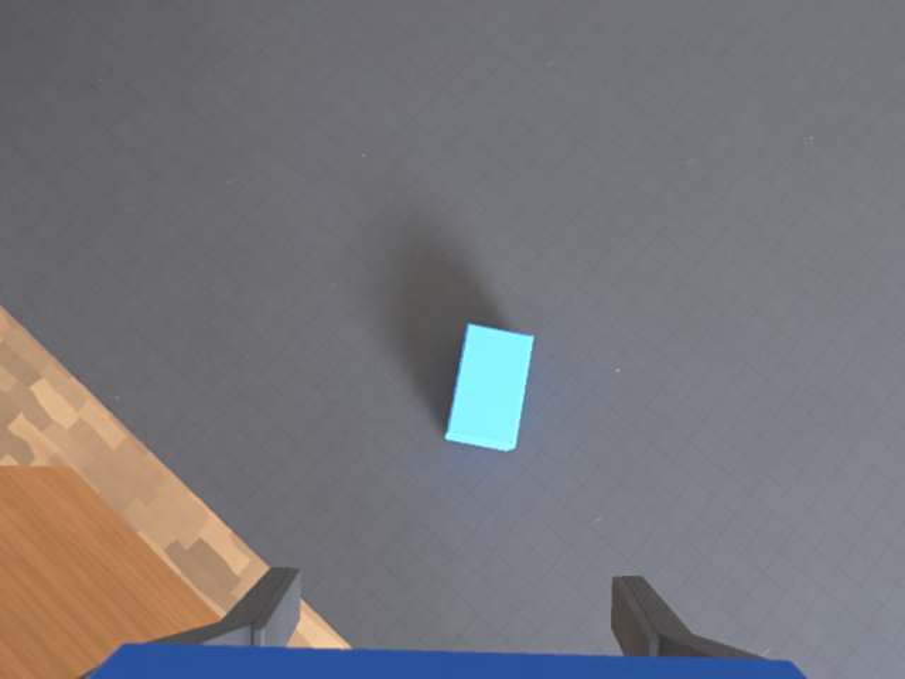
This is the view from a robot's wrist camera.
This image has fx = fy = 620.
Question: If I want the jaws centered on the block @ (489, 388) vertically in the wrist view, how far up or down do I go?
Answer: 0.7 in up

Question: How much does the wrist need to advance for the fingertips to be even with the spot at (748, 474)?
[a] 25.1 in
[b] 5.3 in
[c] 2.4 in
[d] 11.5 in
Answer: [d] 11.5 in

Question: teleop check: sideways distance from claw to the spot at (679, 586)?
[a] 5.8 in right
[b] 5.8 in left
Answer: [a] 5.8 in right

Question: Estimate the straight-line distance from the gripper tips to the spot at (260, 534).
[a] 12.2 in
[b] 7.0 in
Answer: [a] 12.2 in

Question: Is the block @ (489, 388) still farther away than 5 in along the line the tool tip is pointing?
[a] No
[b] Yes
Answer: [b] Yes

